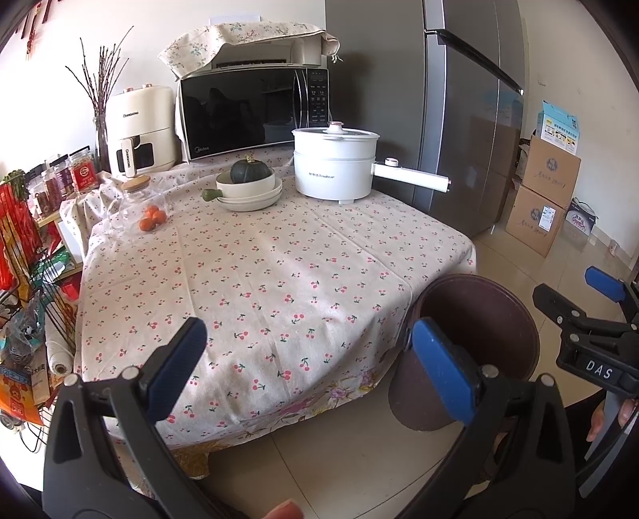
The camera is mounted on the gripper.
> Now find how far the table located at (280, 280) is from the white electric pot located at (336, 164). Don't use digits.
Thirty-two centimetres.
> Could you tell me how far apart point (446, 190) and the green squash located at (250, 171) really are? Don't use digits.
Forty-eight centimetres.
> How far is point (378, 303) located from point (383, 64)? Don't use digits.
Seventy-five centimetres.
